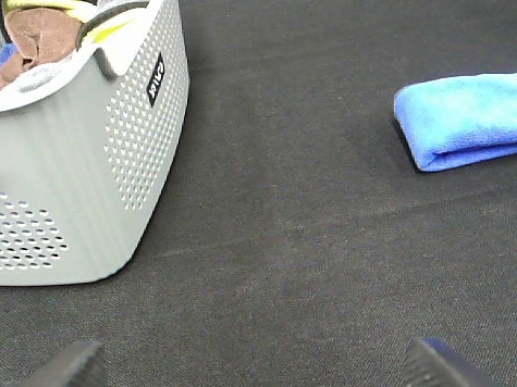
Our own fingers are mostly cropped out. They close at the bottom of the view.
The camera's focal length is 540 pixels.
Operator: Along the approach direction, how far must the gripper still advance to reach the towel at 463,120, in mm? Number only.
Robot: 392
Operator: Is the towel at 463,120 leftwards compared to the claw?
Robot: no
